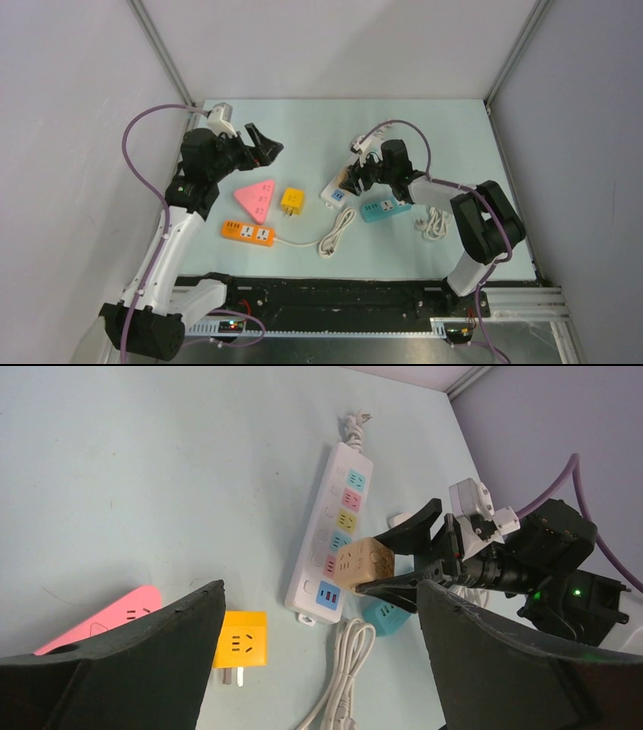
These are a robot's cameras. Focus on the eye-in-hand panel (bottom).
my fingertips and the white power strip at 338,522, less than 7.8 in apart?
no
